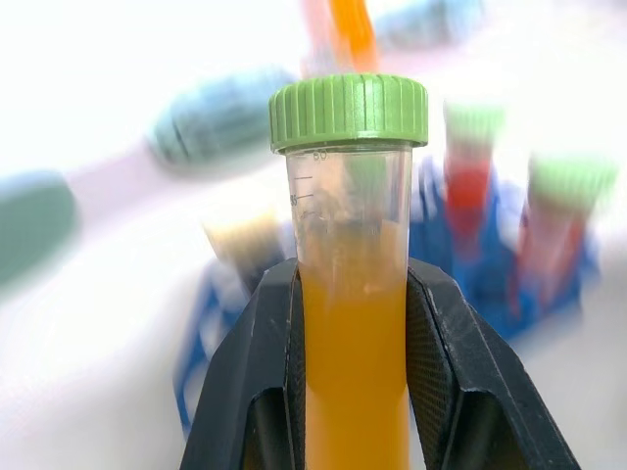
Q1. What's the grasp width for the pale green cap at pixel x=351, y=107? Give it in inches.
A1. 0.5 inches

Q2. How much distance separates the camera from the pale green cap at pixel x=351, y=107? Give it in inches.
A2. 2.7 inches

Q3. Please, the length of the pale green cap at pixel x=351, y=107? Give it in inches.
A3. 1.2 inches

